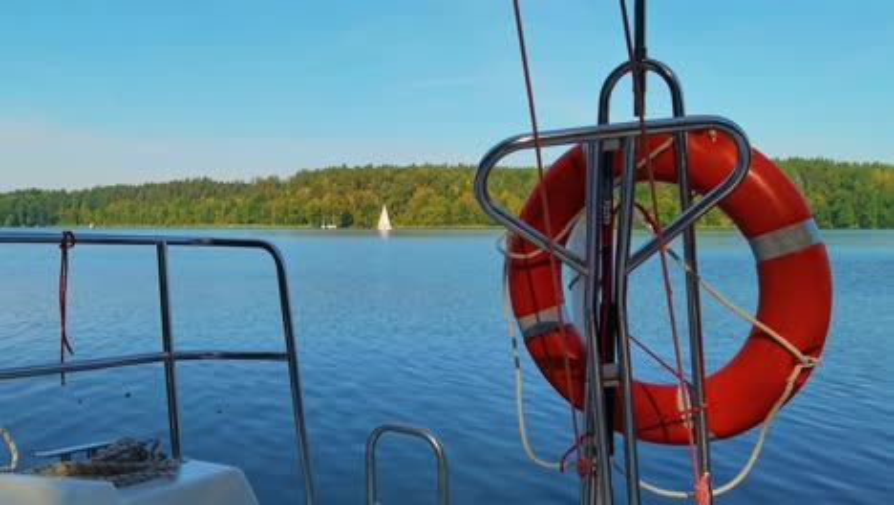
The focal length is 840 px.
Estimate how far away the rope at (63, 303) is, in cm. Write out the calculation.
Opposite edges: (67, 230), (64, 385)
Actual size ≈ 35.2 cm
Size in the image = √((67 - 64)² + (385 - 230)²) = 155 px
Depth = focal length × actual size / size in the image = 840 × 35.2 / 155 = 190.8 cm
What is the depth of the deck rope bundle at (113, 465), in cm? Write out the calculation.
Opposite edges: (26, 471), (160, 444)
Actual size ≈ 30.4 cm
Size in the image = √((160 - 26)² + (471 - 444)²) = 137 px
Depth = focal length × actual size / size in the image = 840 × 30.4 / 137 = 186.4 cm
